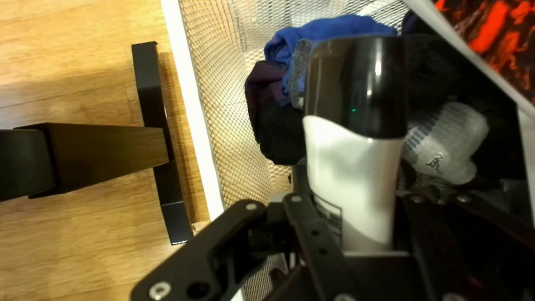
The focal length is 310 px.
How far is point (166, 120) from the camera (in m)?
0.992
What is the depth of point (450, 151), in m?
0.294
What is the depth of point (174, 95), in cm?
107.9
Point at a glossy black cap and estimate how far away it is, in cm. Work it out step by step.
Position in the image: (355, 93)
Edges: (356, 36), (356, 132)
Apparent size = 132 - 36 = 96 px
Physical size ≈ 3.5 cm
Depth = focal length * physical size / apparent size = 310 * 3.5 / 96 = 11.3 cm
